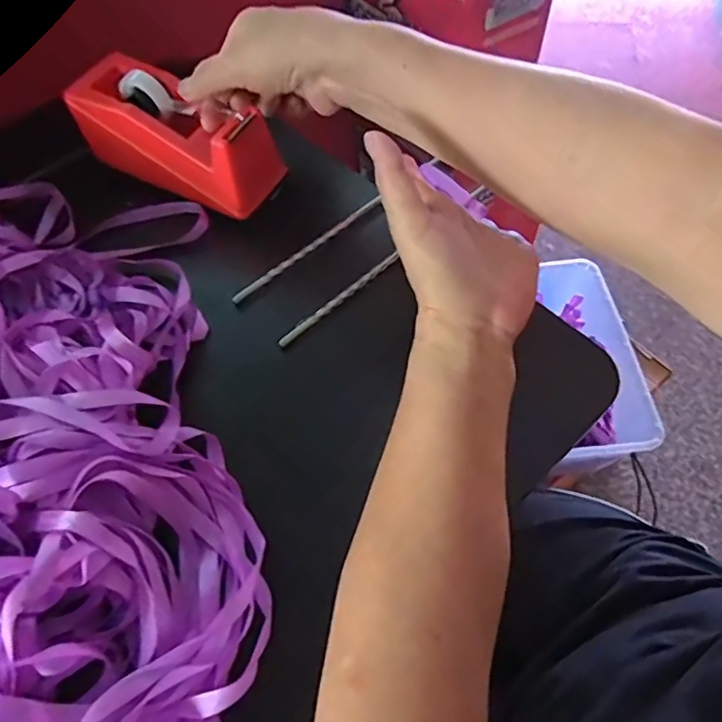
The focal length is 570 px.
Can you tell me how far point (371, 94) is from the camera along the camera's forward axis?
0.33m

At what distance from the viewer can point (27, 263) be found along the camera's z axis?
375 millimetres

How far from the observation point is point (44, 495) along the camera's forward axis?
0.28 metres

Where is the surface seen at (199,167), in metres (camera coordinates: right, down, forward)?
(-0.114, -0.137, 0.402)

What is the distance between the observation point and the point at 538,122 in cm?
29.4

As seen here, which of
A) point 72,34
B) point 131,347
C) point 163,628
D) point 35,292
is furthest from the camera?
point 72,34

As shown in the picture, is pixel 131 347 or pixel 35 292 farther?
pixel 35 292

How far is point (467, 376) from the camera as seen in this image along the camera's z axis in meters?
0.28

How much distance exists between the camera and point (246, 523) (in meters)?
0.31

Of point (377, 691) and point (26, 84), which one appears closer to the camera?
point (377, 691)

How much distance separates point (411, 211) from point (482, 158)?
0.188 ft

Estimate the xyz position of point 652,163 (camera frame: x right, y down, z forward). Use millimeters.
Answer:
(140, -95, 274)

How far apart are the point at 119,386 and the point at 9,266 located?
128 millimetres

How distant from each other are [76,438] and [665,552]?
1.543 feet

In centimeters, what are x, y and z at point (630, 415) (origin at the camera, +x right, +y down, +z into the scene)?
(35.8, 7.3, 75.4)

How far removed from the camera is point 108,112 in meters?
0.41

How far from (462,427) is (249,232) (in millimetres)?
278

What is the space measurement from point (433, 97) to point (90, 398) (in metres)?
0.25

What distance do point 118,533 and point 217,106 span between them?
0.29 m

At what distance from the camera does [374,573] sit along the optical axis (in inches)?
9.68

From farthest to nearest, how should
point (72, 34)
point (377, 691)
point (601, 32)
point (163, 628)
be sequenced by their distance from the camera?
point (601, 32) > point (72, 34) > point (163, 628) > point (377, 691)

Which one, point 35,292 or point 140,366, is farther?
point 35,292

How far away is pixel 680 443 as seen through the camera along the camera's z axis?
112.8 cm
